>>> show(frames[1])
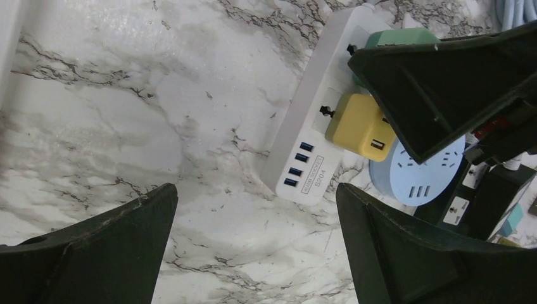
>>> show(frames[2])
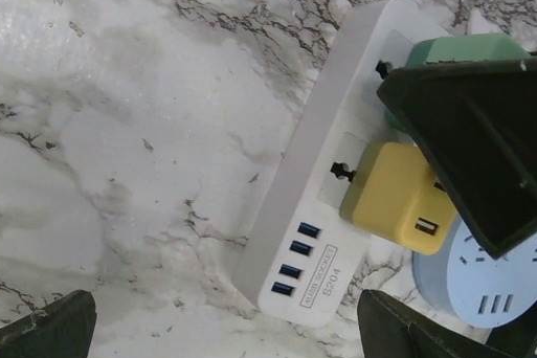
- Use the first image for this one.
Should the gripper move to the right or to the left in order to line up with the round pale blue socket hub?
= right
